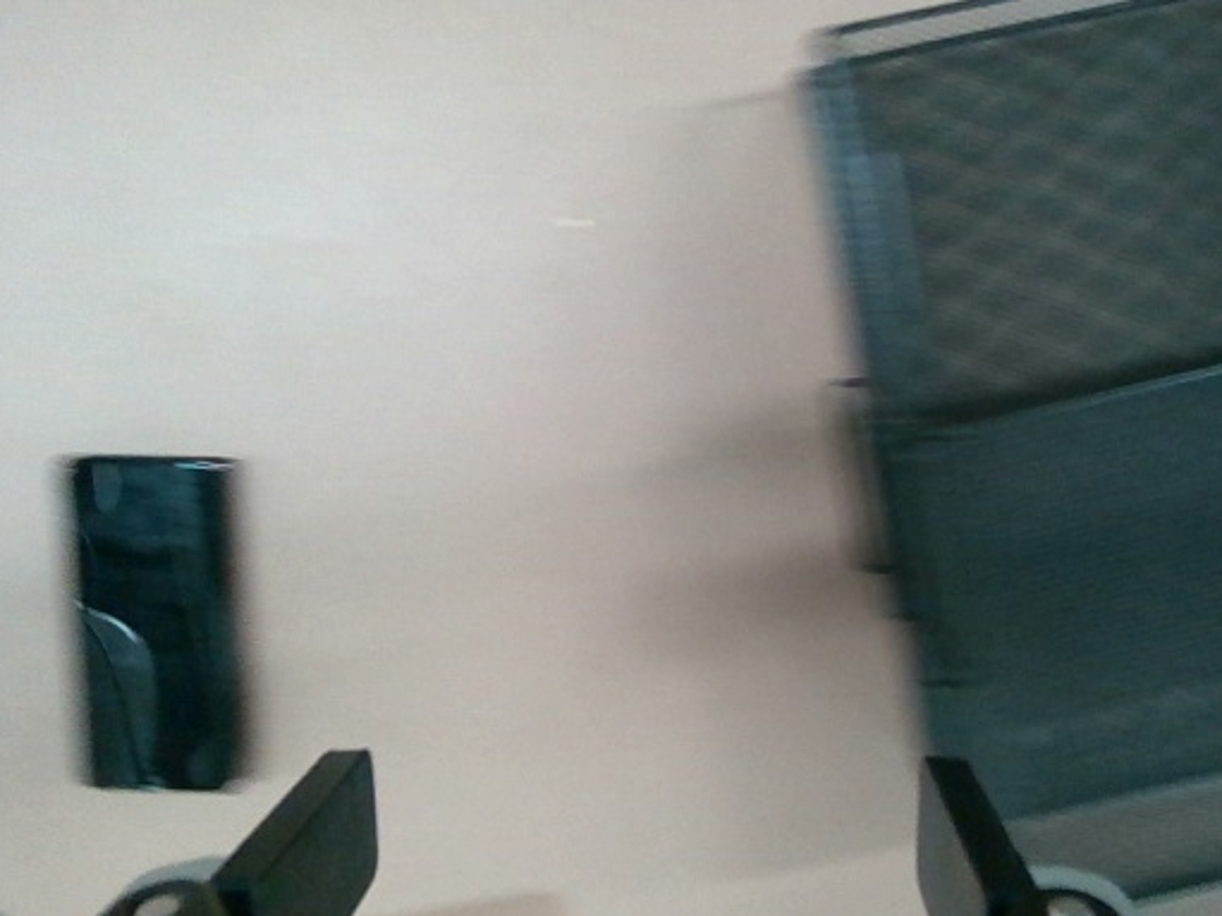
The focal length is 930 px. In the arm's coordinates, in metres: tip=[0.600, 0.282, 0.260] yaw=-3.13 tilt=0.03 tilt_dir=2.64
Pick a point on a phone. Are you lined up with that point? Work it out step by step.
Phone: at (154, 572)
Where the gripper would land: (674, 501)
Error right in the image ~ -0.236 m
Error up in the image ~ -0.028 m
Image right, in the arm's axes = (cos(yaw), sin(yaw)) = (cos(-3.13), sin(-3.13)) = (-1.000, -0.012)
Image up, in the arm's axes = (-sin(yaw), cos(yaw)) = (0.012, -1.000)
Move = error right * image right + error up * image up = -0.236 * (-1.000, -0.012) + (-0.028) * (0.012, -1.000) = (0.236, 0.031) m
Goal = tip + move = (0.600, 0.282) + (0.236, 0.031) = (0.836, 0.313) m
Length of the move = sqrt(0.236**2 + 0.031**2) = 0.238 m
Lined up (within 0.02 m)? 0.238 >= 0.02, so no
